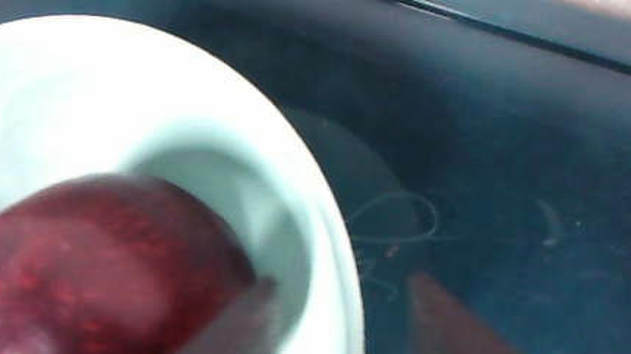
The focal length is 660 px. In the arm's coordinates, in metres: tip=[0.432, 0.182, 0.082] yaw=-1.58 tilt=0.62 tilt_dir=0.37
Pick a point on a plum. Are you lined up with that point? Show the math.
Plum: pixel (79, 300)
Going straight down, the gripper lands at: (346, 296)
Error right in the picture: about -0.042 m
Error up in the picture: about 0.000 m
Picture right, in the arm's axes = (cos(yaw), sin(yaw)) = (cos(-1.58), sin(-1.58)) = (-0.009, -1.000)
Picture up, in the arm's axes = (-sin(yaw), cos(yaw)) = (1.000, -0.009)
Move = error right * picture right + error up * picture up = -0.042 * (-0.009, -1.000) + 0.000 * (1.000, -0.009) = (0.000, 0.042) m
Target = tip + move = (0.432, 0.182) + (0.000, 0.042) = (0.432, 0.224) m
Length of the move = sqrt(0.000^2 + 0.042^2) = 0.042 m
Lined up (within 0.02 m)? 0.042 >= 0.02, so no
